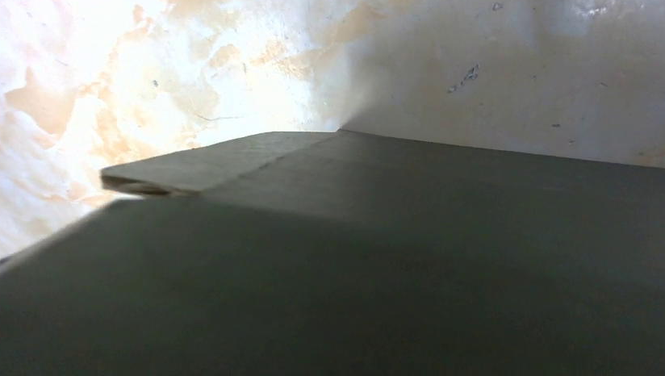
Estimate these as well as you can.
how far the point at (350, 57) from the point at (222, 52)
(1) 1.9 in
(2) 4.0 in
1

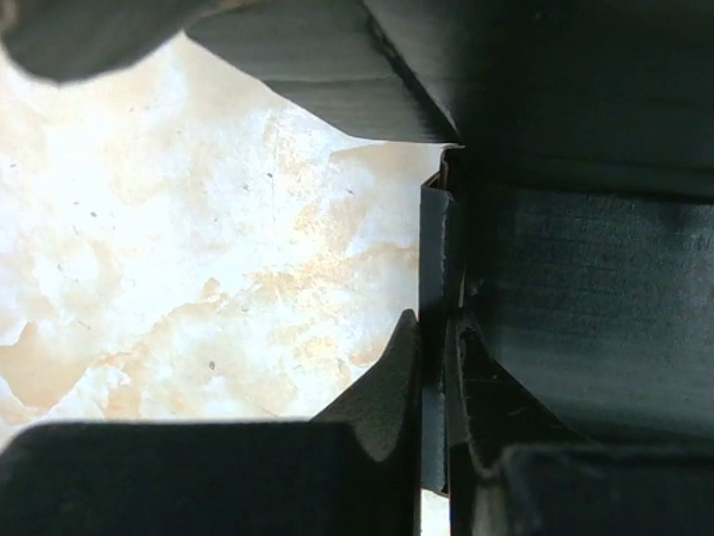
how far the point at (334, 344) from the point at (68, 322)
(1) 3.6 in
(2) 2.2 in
1

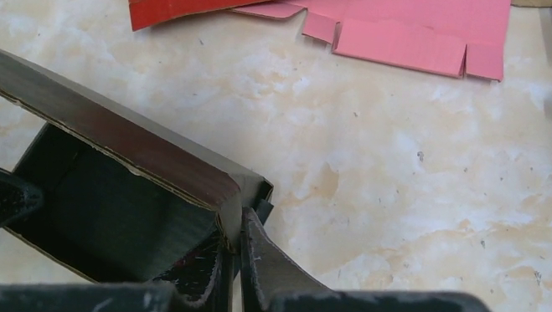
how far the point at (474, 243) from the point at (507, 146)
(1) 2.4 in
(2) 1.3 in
1

